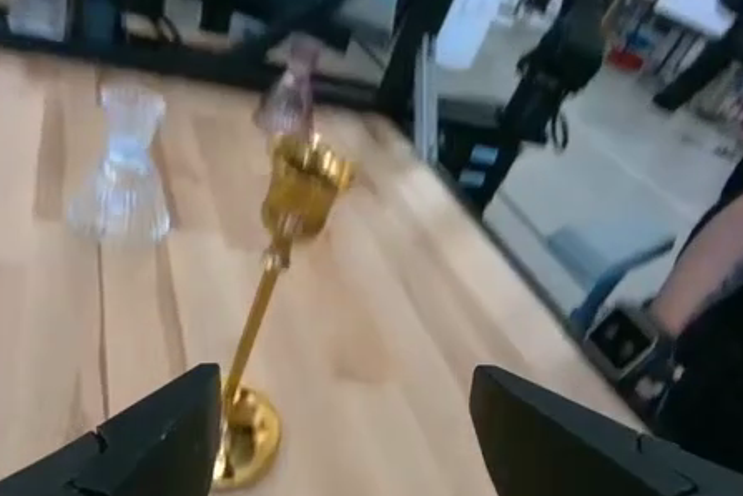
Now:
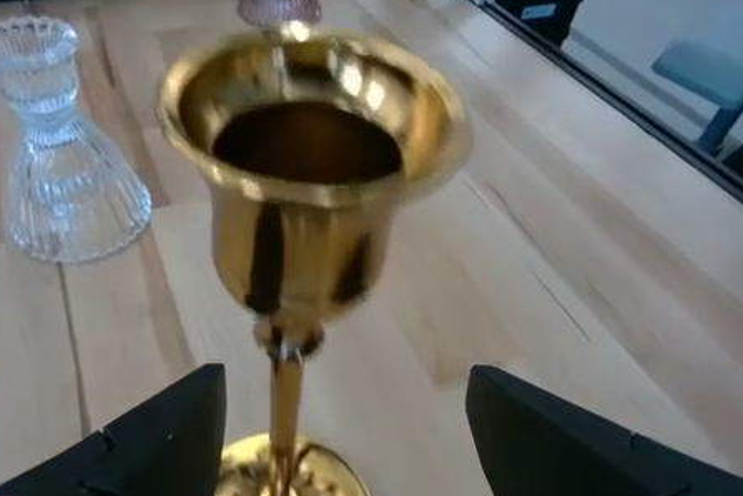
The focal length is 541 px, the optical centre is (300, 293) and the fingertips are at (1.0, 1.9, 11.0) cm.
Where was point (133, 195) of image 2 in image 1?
[160, 216]
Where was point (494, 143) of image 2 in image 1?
[416, 260]
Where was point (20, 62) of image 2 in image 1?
[125, 111]
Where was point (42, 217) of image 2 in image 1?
[94, 212]
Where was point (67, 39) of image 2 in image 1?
[157, 105]
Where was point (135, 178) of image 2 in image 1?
[163, 206]
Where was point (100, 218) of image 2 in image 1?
[134, 224]
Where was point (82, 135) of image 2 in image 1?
[143, 168]
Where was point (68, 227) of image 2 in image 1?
[111, 224]
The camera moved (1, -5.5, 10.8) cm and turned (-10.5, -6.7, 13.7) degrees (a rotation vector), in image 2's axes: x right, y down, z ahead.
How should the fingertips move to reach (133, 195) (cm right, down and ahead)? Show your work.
Same point in image 1: (160, 216)
Lens distortion: small
Without the rotation = (160, 216) rotated by (10.5, 6.7, -13.7) degrees = (195, 144)
Shift in x = 195 − 133 = 62 px
Pixels from centre = 195 − 300 = -105 px
Depth = (focal length × move right − pixels from centre × move ahead) / shift = (541 × 1 − (-105) × 10.8) / 62 = (541 − (-1134)) / 62 = 1675 / 62 = 27.0 cm
Right of the camera = (x − centre x) × depth / focal length = (133 − 300) × 27.0 / 541 = -8.3 cm
Down from the camera = (y − centre y) × depth / focal length = (195 − 293) × 27.0 / 541 = -4.9 cm
Offset = (right, down, depth) − fingertips = (-8.3, -4.9, 27.0) − (1.0, 1.9, 11.0) = (-9.3, -6.8, 16.0) cm
Is that point where the fingertips would close? no
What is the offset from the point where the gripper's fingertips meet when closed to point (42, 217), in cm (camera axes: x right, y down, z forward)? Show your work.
Same point in image 1: (94, 212)
Lens distortion: small
Without the rotation = (94, 212) rotated by (10.5, 6.7, -13.7) degrees = (132, 157)
Shift in x = 132 − 42 = 90 px
Pixels from centre = 132 − 300 = -168 px
Depth = (focal length × move right − pixels from centre × move ahead) / shift = (541 × 1 − (-168) × 10.8) / 90 = (541 − (-1814.4)) / 90 = 2355.4 / 90 = 26.2 cm
Right of the camera ≈ -12.6 cm
Down from the camera ≈ -3.7 cm
Offset = (right, down, depth) − fingertips = (-12.6, -3.7, 26.2) − (1.0, 1.9, 11.0) = (-13.6, -5.6, 15.2) cm
Is that point where the fingertips would close? no
